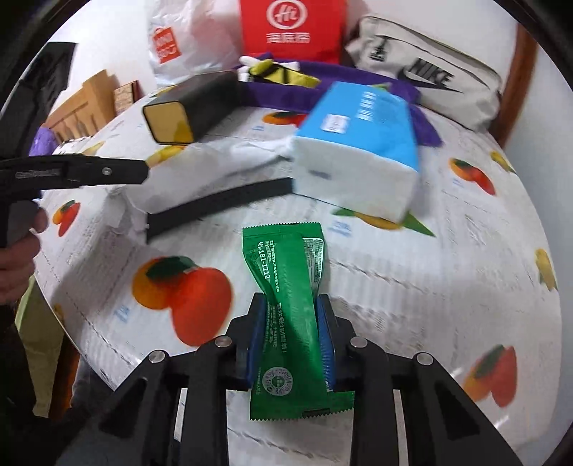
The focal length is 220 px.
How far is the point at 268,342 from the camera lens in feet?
0.34

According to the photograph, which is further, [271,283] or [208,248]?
[208,248]

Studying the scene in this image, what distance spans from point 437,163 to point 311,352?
250 mm

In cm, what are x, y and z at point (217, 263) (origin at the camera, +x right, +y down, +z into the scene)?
(-5.0, 1.4, 14.3)

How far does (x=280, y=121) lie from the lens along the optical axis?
0.819ft

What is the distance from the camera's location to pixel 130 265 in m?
0.14

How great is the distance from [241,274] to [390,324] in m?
0.10

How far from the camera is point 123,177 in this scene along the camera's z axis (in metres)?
0.12

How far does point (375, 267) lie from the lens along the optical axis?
14.1cm

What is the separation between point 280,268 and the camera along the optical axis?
0.12 meters

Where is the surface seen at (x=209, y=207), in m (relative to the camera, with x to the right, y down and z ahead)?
(-0.066, -0.029, 0.167)

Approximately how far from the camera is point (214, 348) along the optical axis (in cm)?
7.1

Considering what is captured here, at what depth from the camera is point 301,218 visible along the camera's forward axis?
0.534 feet

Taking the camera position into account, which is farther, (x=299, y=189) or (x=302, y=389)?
(x=299, y=189)

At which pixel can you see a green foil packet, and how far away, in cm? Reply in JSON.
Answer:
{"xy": [282, 265], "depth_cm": 12.2}

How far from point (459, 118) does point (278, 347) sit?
510 mm

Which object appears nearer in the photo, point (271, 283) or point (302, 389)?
point (302, 389)

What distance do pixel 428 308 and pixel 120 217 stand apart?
0.892ft
